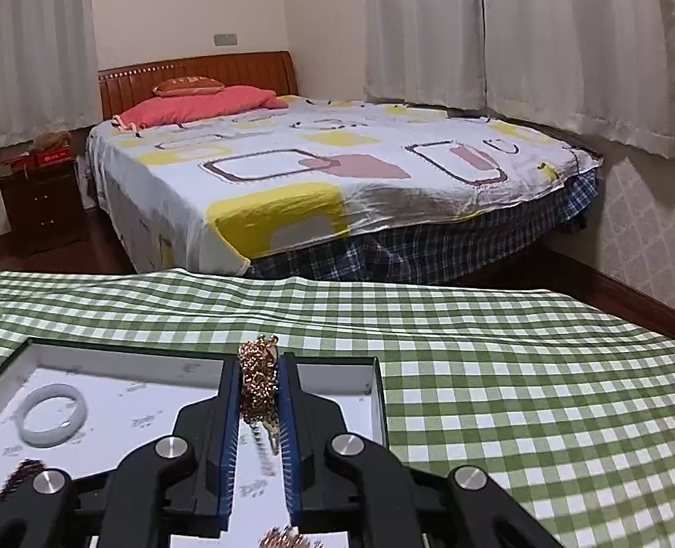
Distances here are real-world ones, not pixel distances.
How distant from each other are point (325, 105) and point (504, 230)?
1576 millimetres

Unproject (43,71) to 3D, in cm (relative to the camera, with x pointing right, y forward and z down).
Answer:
(-161.0, 160.8, -119.2)

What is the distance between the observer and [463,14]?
4.538ft

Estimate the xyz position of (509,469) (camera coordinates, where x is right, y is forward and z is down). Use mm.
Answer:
(130, 242, 136)

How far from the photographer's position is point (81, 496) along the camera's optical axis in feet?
0.18

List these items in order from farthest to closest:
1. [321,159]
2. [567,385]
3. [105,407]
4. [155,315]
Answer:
1. [321,159]
2. [155,315]
3. [567,385]
4. [105,407]

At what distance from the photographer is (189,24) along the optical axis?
2141 millimetres

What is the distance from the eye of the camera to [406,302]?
477 millimetres

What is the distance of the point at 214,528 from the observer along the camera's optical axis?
0.193 feet

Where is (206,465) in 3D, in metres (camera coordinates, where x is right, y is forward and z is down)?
(-0.024, 0.069, 0.038)

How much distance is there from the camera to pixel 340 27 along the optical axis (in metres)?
2.14

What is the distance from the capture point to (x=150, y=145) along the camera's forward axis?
1.18 m

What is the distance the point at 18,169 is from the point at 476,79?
2.27 meters

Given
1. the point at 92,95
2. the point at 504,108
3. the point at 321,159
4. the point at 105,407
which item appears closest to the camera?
the point at 105,407

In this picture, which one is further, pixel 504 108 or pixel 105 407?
pixel 504 108

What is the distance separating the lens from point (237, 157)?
0.82 m

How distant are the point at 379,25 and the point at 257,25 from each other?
1.12 meters

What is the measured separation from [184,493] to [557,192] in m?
1.27

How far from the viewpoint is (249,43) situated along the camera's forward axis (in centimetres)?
244.2

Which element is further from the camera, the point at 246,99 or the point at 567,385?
the point at 246,99

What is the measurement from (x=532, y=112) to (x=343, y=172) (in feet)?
3.67

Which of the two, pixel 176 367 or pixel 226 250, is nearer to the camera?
pixel 176 367

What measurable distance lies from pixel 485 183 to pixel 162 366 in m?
0.81
